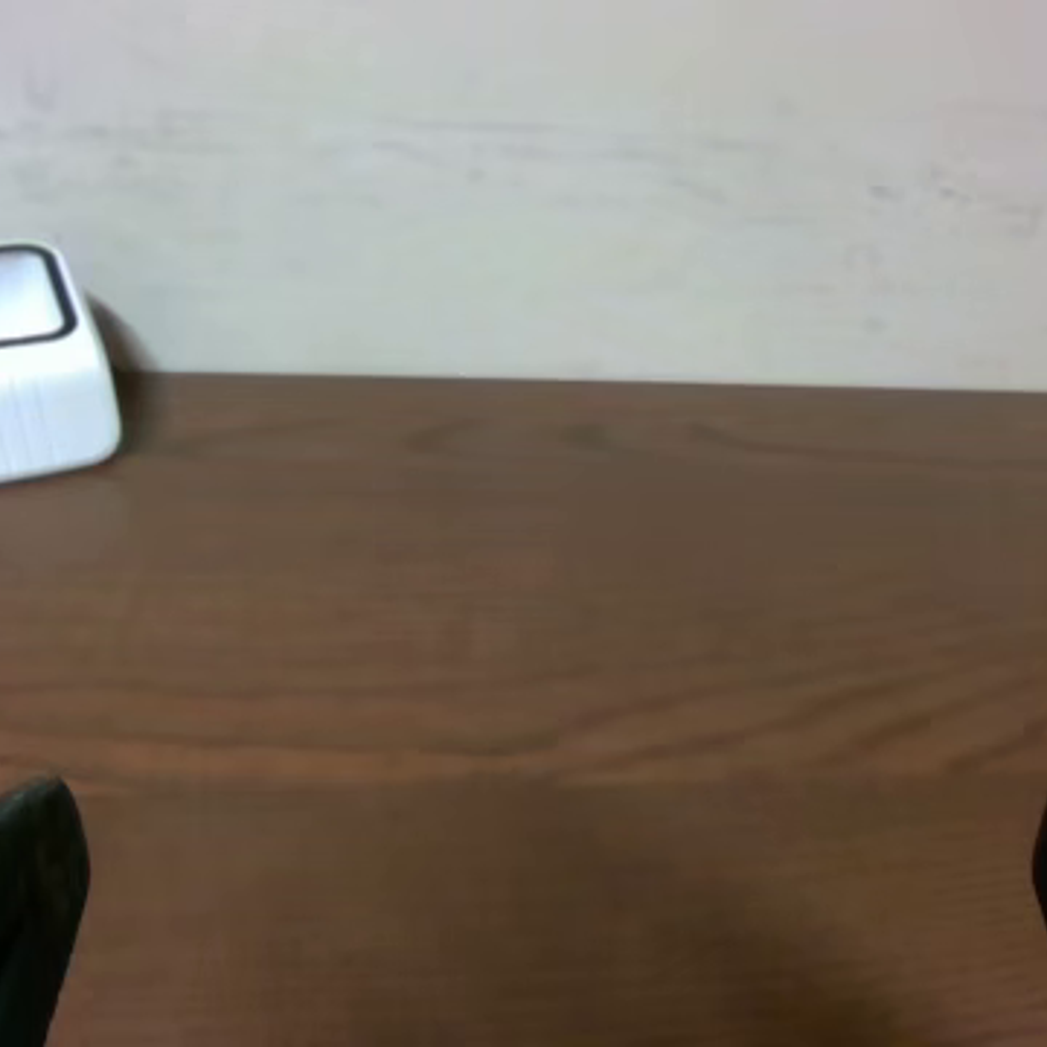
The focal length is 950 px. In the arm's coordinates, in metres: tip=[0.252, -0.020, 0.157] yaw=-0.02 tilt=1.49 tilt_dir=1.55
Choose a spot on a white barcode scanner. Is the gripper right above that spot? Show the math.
White barcode scanner: at (7, 367)
Spot straight below the gripper: below the picture
Gap right in the picture: about -0.256 m
Gap up in the picture: about 0.353 m
Picture right, in the arm's axes = (cos(yaw), sin(yaw)) = (cos(-0.02), sin(-0.02)) = (1.000, -0.020)
Picture up, in the arm's axes = (-sin(yaw), cos(yaw)) = (0.020, 1.000)
Move = gap right * picture right + gap up * picture up = -0.256 * (1.000, -0.020) + 0.353 * (0.020, 1.000) = (-0.249, 0.358) m
New position = tip + move = (0.252, -0.020) + (-0.249, 0.358) = (0.003, 0.338) m
Distance to move = sqrt((-0.249)^2 + 0.358^2) = 0.436 m
Lined up (within 0.02 m)? 0.436 >= 0.02, so no
